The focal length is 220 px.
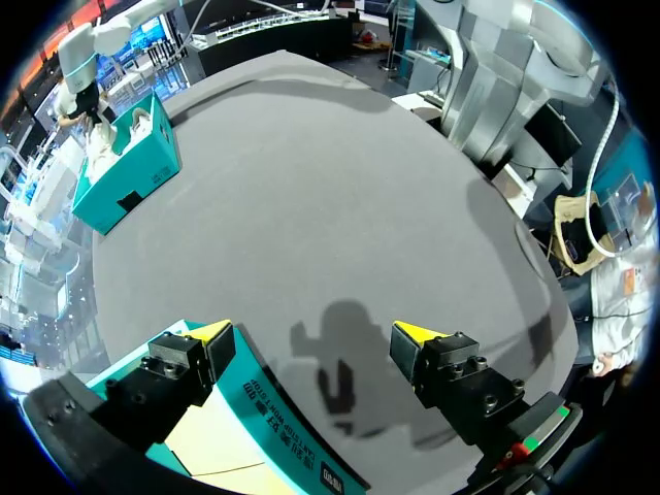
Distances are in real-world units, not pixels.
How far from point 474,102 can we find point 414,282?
66.8 centimetres

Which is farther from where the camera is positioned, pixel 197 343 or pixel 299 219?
pixel 299 219

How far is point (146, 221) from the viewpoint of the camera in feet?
1.234

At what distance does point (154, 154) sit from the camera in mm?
339

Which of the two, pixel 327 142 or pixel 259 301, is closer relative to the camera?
pixel 259 301

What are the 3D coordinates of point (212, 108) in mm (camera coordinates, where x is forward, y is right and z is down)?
(530, -353, -442)

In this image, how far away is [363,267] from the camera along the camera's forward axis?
332mm

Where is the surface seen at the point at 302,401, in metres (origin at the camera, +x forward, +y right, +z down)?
(0.256, -0.030, 0.223)

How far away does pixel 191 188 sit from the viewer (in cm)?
40.3

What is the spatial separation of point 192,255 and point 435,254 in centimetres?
42.7

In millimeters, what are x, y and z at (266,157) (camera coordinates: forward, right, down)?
(425, -120, -190)

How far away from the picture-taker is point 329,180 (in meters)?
0.396

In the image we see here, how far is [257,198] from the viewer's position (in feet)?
1.261

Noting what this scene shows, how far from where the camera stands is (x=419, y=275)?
1.063 feet

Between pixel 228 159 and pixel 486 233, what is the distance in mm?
571

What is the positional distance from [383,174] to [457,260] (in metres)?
0.214

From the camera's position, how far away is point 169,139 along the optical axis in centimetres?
42.7

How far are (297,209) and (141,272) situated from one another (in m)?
0.350

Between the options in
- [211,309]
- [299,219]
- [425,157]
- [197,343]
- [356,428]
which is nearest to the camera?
[197,343]

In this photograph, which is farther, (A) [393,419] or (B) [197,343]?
(A) [393,419]

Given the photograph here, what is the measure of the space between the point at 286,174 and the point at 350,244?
0.187 m

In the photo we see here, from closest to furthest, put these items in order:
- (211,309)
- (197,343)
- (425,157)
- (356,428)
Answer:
1. (197,343)
2. (356,428)
3. (211,309)
4. (425,157)

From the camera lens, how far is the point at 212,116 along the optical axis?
0.511 metres
